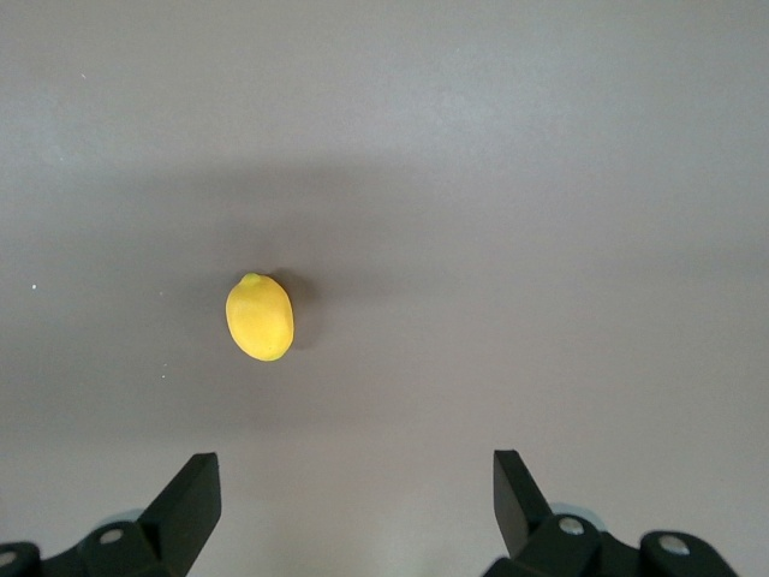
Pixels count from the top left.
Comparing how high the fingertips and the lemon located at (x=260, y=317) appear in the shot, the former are lower.
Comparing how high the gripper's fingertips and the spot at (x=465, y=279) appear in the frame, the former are lower.
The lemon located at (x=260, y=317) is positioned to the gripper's left.
